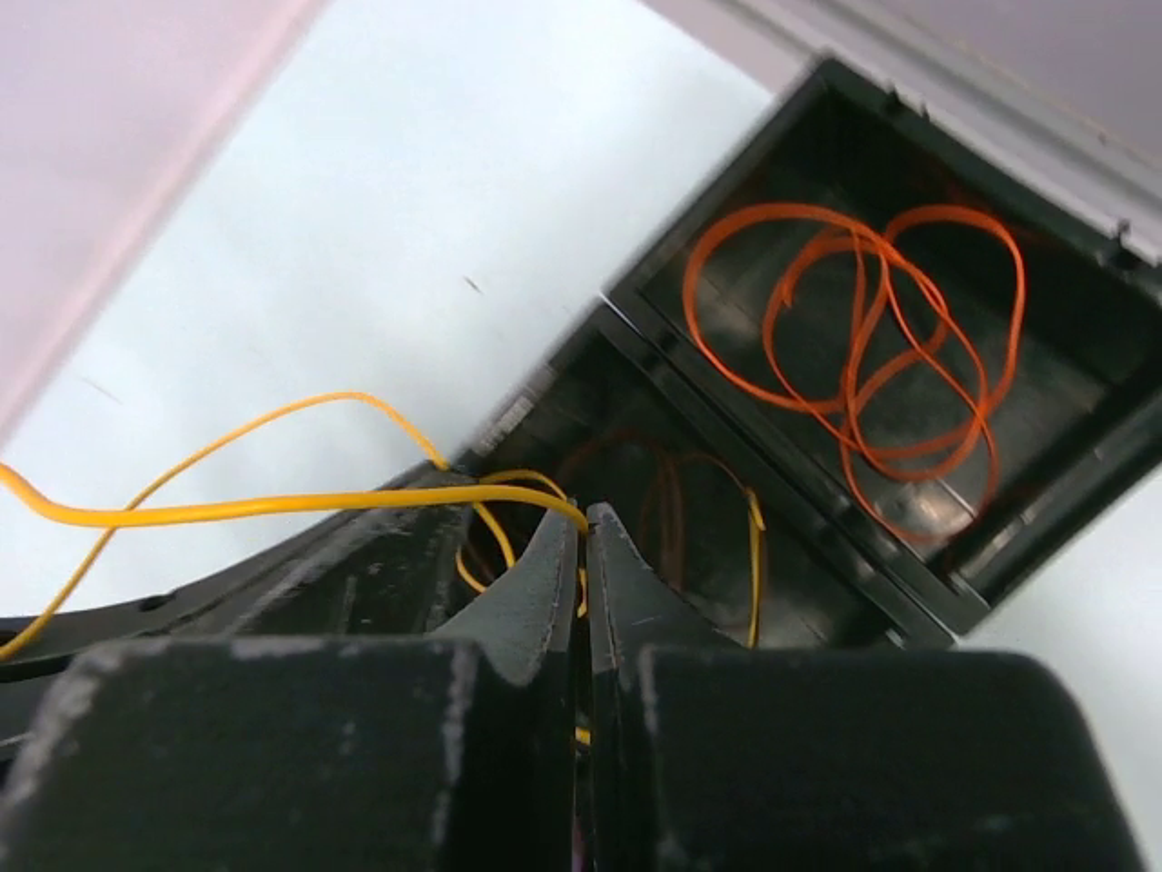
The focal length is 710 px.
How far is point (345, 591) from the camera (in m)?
0.173
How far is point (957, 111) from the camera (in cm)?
33.9
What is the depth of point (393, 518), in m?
0.177
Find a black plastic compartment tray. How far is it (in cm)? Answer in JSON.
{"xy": [845, 146], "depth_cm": 27.5}
